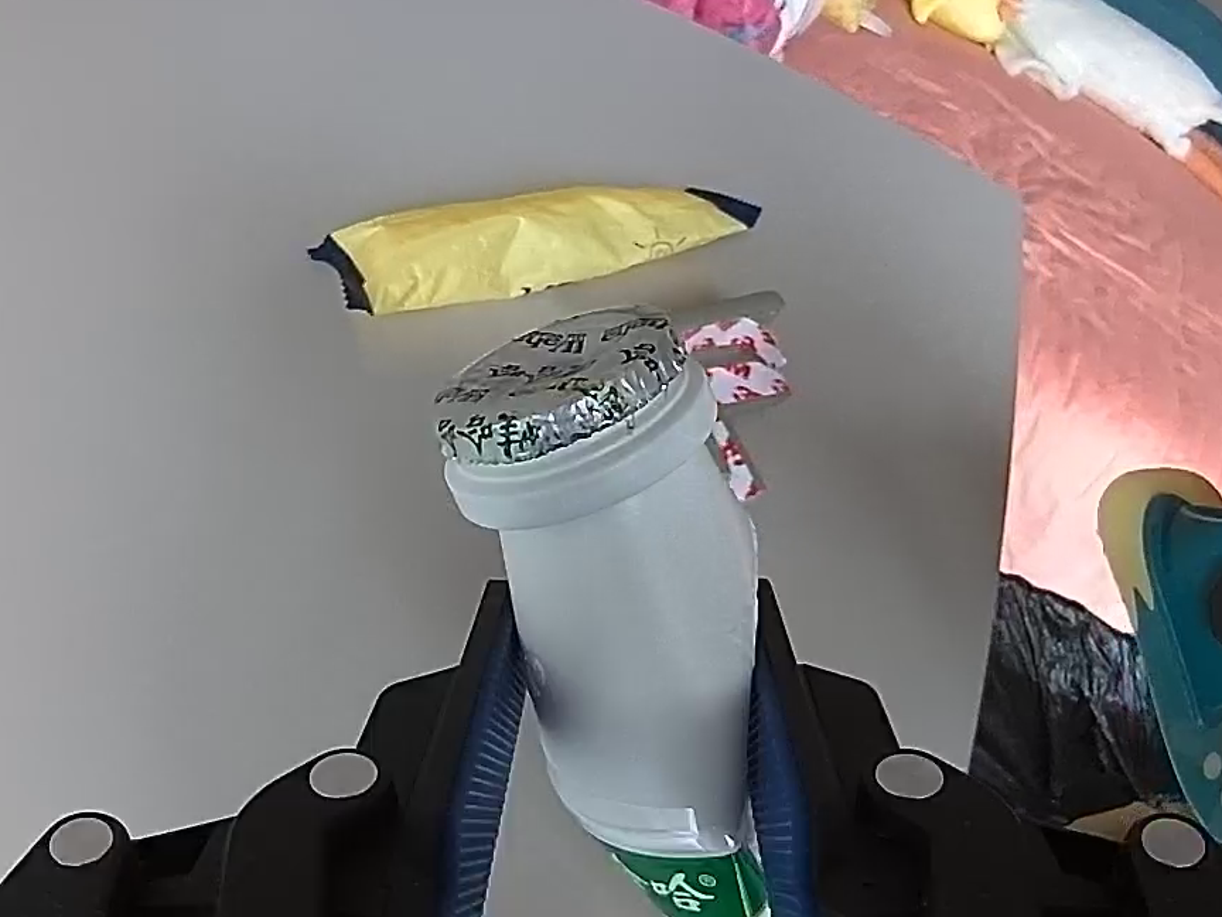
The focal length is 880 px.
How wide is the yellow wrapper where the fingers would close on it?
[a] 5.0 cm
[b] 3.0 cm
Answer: b
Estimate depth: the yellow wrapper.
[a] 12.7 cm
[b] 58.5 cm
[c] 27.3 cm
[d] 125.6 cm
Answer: c
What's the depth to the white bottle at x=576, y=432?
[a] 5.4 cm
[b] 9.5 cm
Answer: b
